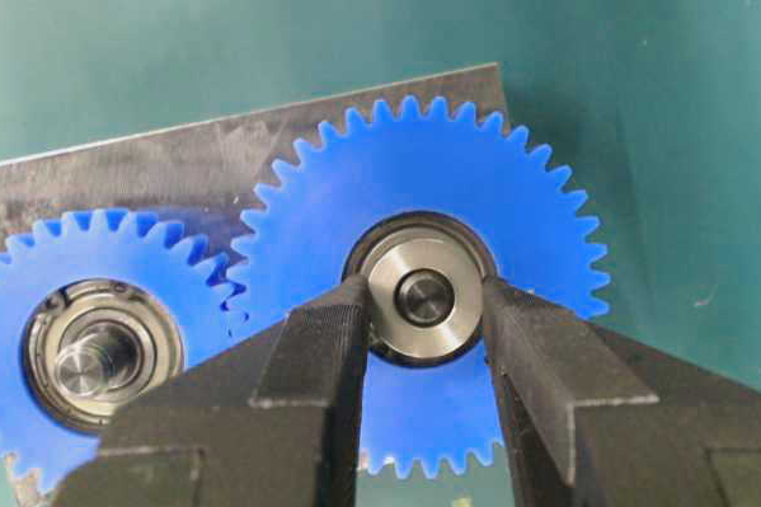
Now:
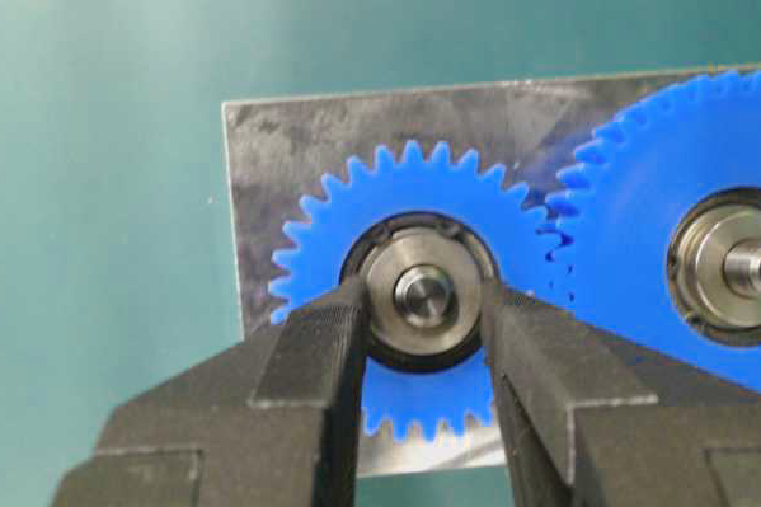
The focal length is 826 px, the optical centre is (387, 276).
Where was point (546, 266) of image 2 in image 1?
[222, 315]
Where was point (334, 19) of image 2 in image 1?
[58, 68]
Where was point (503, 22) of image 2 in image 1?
[229, 49]
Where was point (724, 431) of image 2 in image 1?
on the gripper
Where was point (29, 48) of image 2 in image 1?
out of view
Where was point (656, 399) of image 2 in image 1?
on the gripper
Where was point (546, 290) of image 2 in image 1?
[227, 339]
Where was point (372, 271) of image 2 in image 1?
[47, 344]
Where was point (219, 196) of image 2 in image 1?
out of view
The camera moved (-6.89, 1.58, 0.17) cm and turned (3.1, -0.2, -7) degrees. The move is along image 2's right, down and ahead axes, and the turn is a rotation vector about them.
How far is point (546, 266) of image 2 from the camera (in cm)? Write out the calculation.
Same point in image 1: (222, 315)
Lens distortion: small
Without the rotation = (222, 315) rotated by (-3.1, 0.2, 7) degrees = (218, 339)
Shift in x = 218 − 546 = -328 px
Pixels from centre = 218 − 387 = -169 px
Depth = (focal length × move right − pixels from centre × move ahead) ÷ shift = (826 × (-6.89) − (-169) × 0.17) ÷ (-328) = (-5691.14 − (-28.73)) ÷ (-328) = -5662.41 ÷ (-328) = 17.3 cm
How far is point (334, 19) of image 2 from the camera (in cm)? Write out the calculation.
Same point in image 1: (58, 68)
Lens distortion: small
Without the rotation = (58, 68) rotated by (-3.1, 0.2, 7) degrees = (90, 77)
Shift in x = 90 − 334 = -244 px
Pixels from centre = 90 − 387 = -297 px
Depth = (focal length × move right − pixels from centre × move ahead) ÷ shift = (826 × (-6.89) − (-297) × 0.17) ÷ (-244) = (-5691.14 − (-50.49)) ÷ (-244) = -5640.65 ÷ (-244) = 23.1 cm
